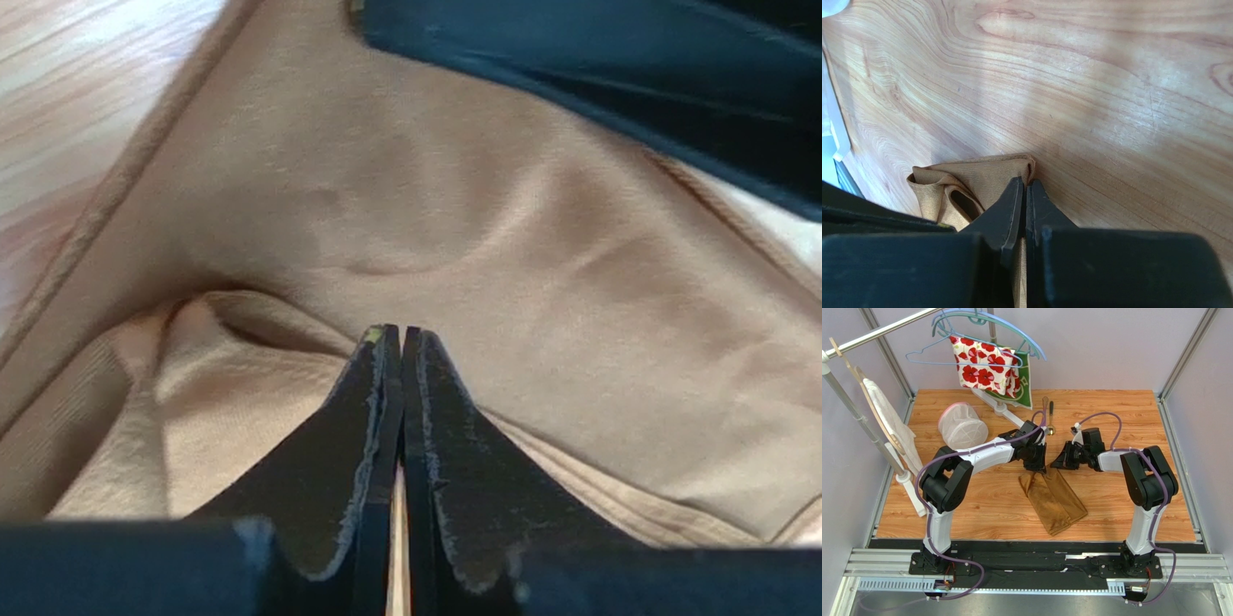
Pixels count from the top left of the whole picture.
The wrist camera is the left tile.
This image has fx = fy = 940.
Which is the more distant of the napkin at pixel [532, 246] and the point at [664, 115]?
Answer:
The napkin at pixel [532, 246].
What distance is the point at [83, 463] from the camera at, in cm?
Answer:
17 cm.
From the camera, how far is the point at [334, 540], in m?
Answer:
0.07 m.
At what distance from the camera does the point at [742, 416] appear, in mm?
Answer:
263 mm.
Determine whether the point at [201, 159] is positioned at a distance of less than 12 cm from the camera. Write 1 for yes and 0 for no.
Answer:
0
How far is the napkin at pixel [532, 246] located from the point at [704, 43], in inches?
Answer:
3 in.
